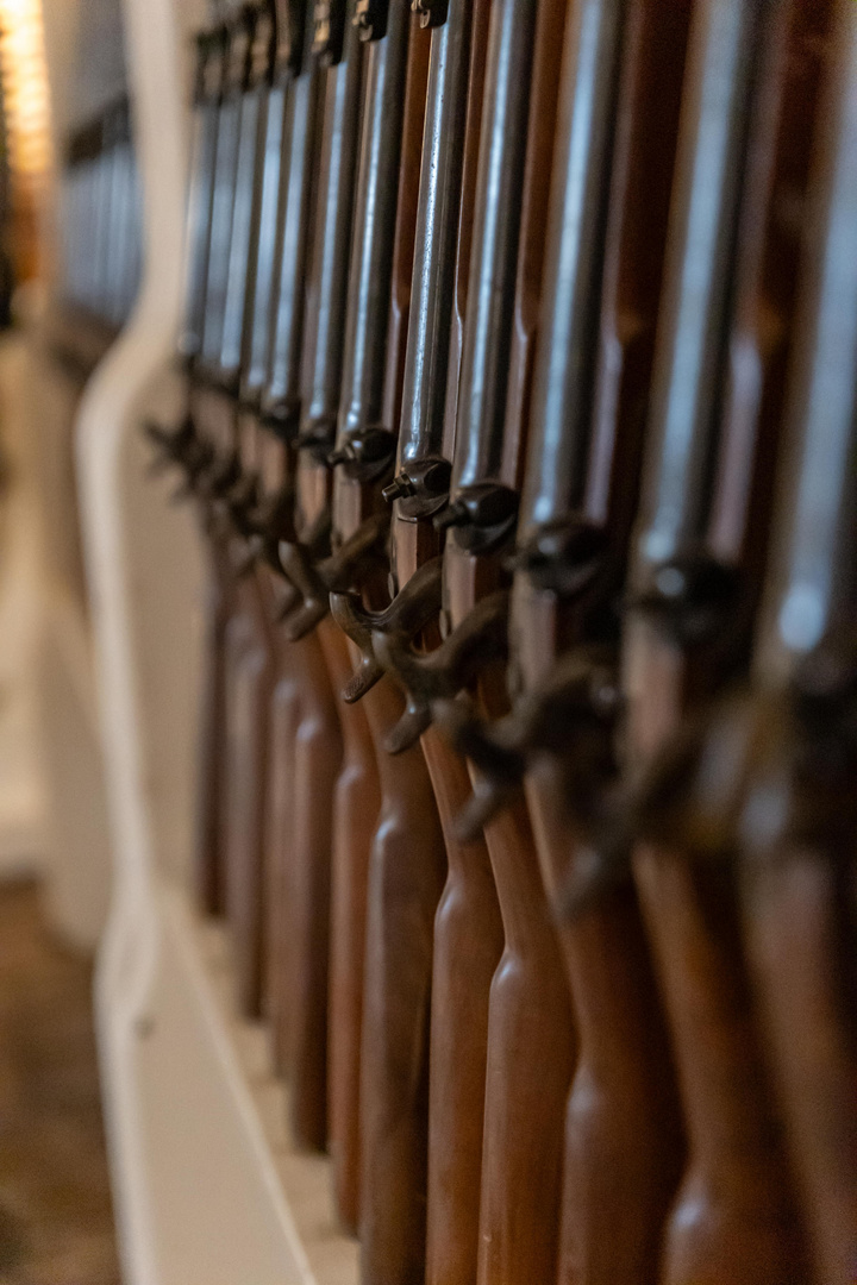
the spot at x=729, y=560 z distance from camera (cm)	64
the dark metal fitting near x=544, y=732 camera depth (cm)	65
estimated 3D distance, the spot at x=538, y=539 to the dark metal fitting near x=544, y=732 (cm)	8
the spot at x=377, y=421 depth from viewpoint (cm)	91
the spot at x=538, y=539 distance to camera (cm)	70
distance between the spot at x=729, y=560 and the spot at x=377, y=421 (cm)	31
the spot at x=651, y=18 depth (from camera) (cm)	69
